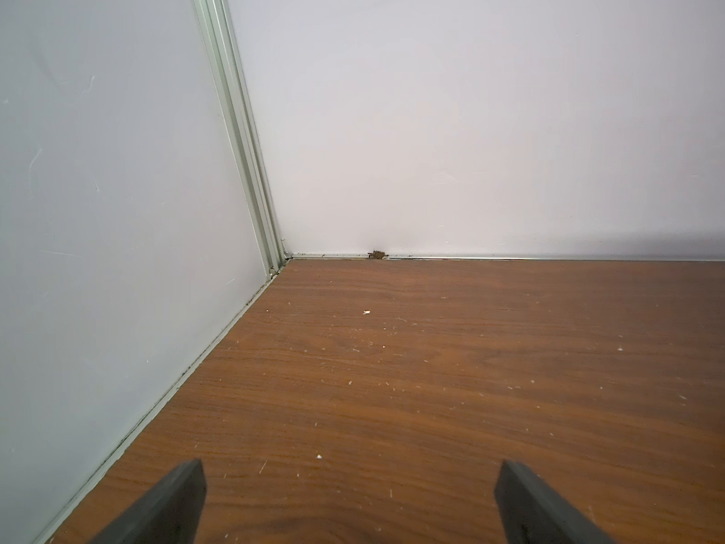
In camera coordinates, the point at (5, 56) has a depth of 8.2 inches.
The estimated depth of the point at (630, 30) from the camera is 14.0 inches.
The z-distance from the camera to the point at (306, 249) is 22.1 inches.
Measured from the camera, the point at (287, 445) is 8.5 inches away.
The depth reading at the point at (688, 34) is 13.7 inches.
